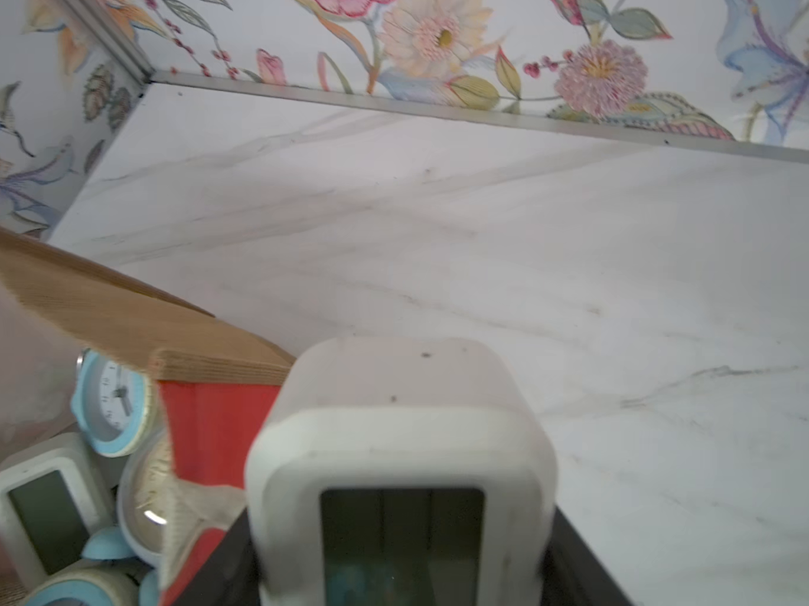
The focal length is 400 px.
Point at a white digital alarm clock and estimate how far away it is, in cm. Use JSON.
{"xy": [402, 462], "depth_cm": 6.3}
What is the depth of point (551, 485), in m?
0.067
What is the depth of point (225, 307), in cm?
45.4
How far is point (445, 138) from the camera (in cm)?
48.4
